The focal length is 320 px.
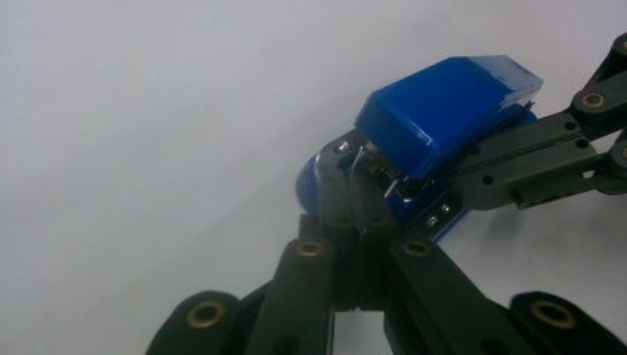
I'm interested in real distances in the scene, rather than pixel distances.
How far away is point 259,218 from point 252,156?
3.0cm

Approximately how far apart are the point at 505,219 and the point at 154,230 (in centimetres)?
14.6

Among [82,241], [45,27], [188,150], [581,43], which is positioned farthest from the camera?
[581,43]

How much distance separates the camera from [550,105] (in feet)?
0.655

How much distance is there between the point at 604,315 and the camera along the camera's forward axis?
0.126 meters

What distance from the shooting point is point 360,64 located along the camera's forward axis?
0.189 meters

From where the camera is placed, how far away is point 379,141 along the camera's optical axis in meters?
0.085

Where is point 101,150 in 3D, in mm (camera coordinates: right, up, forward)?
(-85, 11, 128)

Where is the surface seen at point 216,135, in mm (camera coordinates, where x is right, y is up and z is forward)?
(-43, 19, 142)

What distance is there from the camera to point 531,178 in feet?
0.321

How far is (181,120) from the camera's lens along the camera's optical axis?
14.3 cm

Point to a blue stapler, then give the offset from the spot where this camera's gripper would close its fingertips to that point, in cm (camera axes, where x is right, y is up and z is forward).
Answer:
(445, 111), offset (2.7, 2.6, -2.6)

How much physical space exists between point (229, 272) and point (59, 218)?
6.2 centimetres

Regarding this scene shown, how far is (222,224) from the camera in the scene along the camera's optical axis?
0.120m

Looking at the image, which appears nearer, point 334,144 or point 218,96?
point 334,144

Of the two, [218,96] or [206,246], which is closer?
[206,246]

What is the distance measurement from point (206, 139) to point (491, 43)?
8.42 inches

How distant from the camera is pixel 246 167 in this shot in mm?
135
